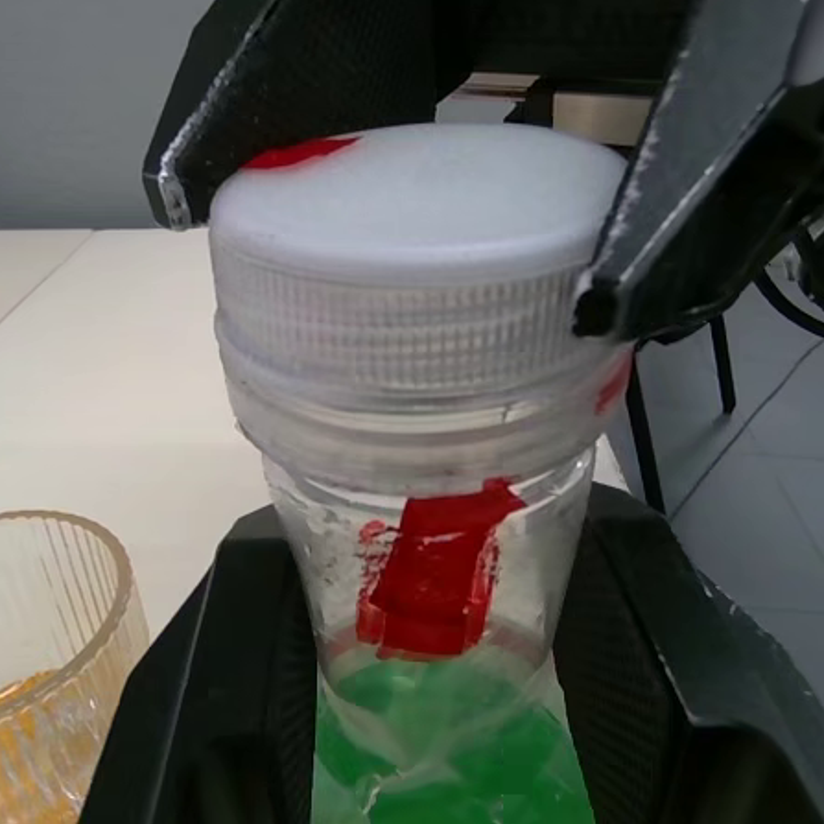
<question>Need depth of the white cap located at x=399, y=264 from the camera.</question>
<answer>Roughly 2.0 in</answer>
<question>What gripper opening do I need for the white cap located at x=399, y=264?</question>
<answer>Roughly 1.2 in</answer>
